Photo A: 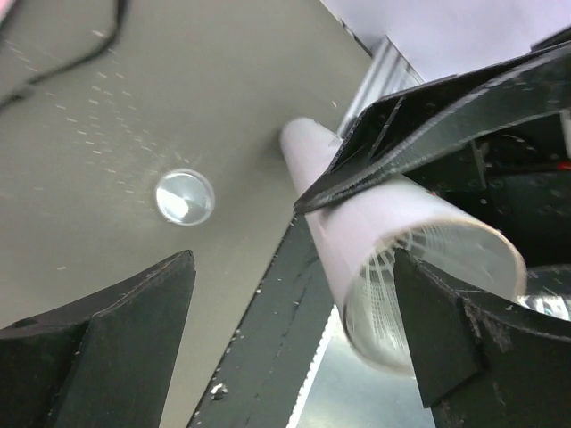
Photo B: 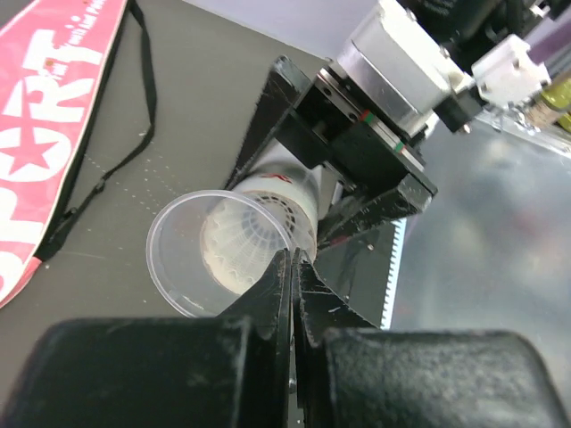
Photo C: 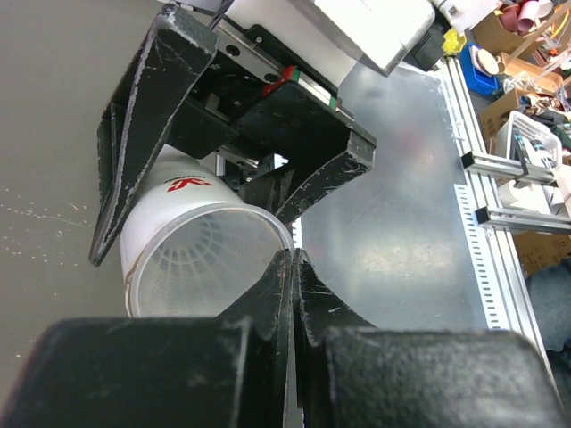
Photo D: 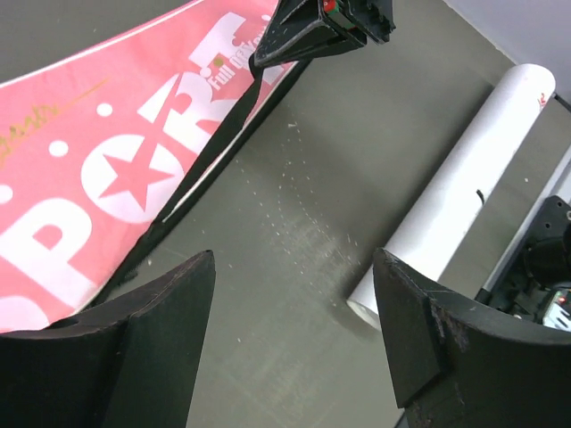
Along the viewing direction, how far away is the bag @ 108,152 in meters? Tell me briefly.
0.365 m or so.
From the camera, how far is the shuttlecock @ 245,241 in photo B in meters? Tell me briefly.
0.168 m, roughly.
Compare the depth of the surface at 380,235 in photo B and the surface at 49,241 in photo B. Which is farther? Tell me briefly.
Farther: the surface at 380,235 in photo B
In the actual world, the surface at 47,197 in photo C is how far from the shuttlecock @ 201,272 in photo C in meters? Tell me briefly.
They're about 0.350 m apart.
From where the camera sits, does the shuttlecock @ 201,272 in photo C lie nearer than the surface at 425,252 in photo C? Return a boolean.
True
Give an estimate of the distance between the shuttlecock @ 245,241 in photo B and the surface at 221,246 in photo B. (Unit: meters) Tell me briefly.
Straight line: 0.014 m.
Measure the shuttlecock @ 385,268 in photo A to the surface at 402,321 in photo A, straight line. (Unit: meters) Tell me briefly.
Around 0.023 m, point to point.
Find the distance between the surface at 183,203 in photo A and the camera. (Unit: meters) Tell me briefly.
Somewhere near 0.403 m.
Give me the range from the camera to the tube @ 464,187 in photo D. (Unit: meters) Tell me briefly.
Somewhere near 0.387 m.
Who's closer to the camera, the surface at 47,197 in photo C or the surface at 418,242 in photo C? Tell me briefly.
The surface at 47,197 in photo C is in front.
